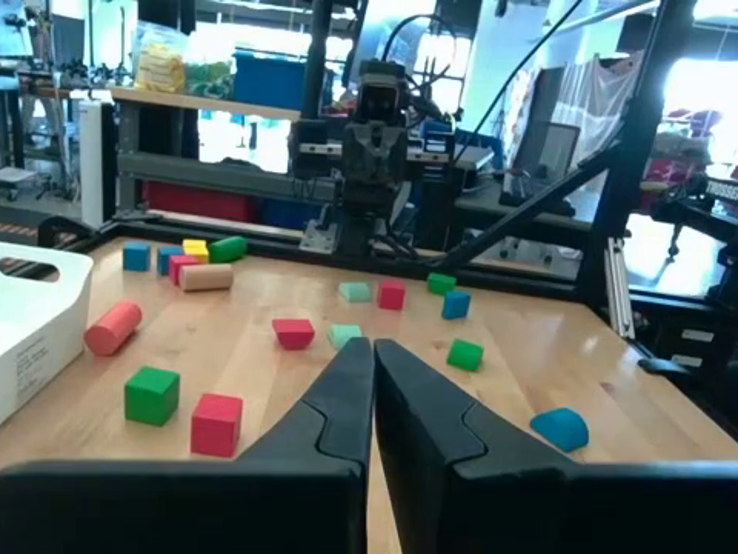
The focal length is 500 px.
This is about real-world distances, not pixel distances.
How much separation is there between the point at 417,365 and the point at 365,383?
13 mm

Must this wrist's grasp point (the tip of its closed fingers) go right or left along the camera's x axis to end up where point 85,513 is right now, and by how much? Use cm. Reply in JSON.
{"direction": "left", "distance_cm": 2.0}

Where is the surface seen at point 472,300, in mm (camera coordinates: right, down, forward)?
(145, 34, 721)

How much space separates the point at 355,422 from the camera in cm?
6.9

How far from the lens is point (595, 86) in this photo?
2779mm

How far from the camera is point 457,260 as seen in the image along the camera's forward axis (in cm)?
76.4

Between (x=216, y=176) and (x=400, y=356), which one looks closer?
(x=400, y=356)

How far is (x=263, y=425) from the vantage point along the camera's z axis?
37.7 centimetres

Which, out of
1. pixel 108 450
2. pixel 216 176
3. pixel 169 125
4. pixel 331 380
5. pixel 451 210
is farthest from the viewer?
pixel 169 125

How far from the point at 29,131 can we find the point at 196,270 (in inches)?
166.46

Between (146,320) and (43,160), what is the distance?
4.254m

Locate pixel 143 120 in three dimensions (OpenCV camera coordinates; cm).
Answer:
(-109.2, -75.7, 232.6)

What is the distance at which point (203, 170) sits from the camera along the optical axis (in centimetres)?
221.5

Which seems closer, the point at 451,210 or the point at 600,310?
the point at 600,310

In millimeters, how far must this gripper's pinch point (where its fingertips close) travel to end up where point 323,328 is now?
453

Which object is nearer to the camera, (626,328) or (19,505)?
(19,505)

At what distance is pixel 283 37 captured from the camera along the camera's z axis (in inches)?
129.84

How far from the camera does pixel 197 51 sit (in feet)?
7.191

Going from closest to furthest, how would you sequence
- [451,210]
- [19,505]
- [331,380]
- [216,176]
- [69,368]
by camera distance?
[19,505] → [331,380] → [69,368] → [451,210] → [216,176]

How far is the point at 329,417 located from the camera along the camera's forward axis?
0.229 feet

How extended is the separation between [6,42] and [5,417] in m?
4.081

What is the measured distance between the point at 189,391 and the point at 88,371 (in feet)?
0.294

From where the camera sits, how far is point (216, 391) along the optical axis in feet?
1.334

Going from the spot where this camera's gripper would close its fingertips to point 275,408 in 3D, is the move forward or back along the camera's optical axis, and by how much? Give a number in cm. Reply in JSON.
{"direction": "forward", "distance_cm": 29.1}

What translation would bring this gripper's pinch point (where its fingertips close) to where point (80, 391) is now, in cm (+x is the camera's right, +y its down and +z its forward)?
(-22.8, 7.0, 26.3)

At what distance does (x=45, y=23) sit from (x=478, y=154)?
359.4cm

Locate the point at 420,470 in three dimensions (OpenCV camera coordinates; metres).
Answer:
(0.007, 0.029, 0.074)
